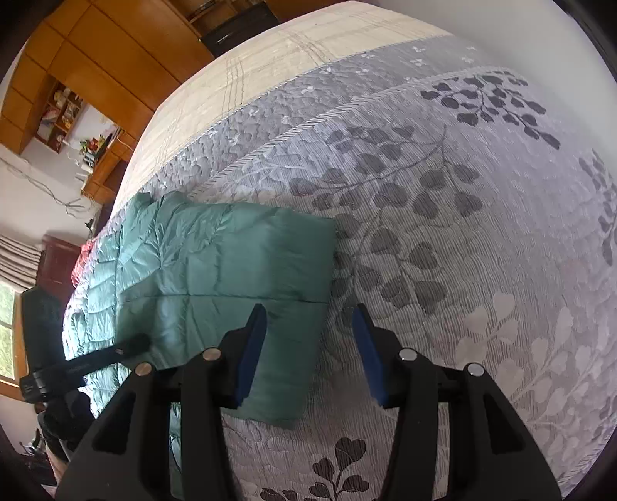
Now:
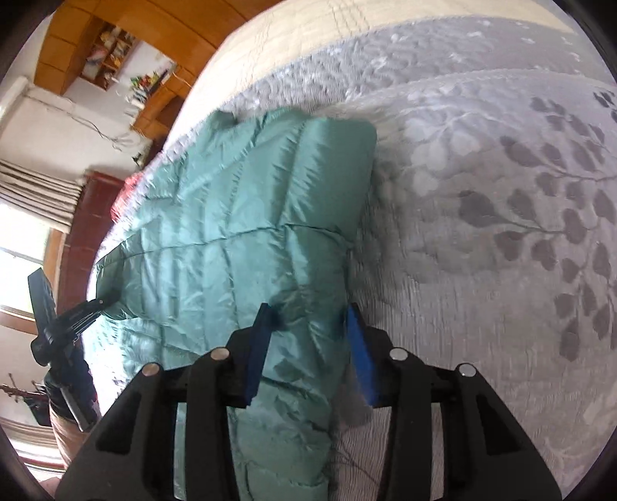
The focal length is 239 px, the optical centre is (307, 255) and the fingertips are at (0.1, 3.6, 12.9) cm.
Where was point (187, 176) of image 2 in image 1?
[123, 244]
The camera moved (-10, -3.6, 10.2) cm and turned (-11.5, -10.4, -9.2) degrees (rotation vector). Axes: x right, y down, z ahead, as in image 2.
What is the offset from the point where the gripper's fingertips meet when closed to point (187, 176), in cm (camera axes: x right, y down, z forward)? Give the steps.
In image 1: (123, 244)
Lens distortion: too large to triangulate
Depth ≈ 26.9 cm
Right of the camera ≈ -15.5 cm
Down from the camera ≈ -10.3 cm
Offset = (right, down, depth) - fingertips = (-15.5, -10.3, 26.9) - (0.1, 3.6, 12.9) = (-15.6, -13.9, 14.0) cm
Would the fingertips close on that exact spot? no
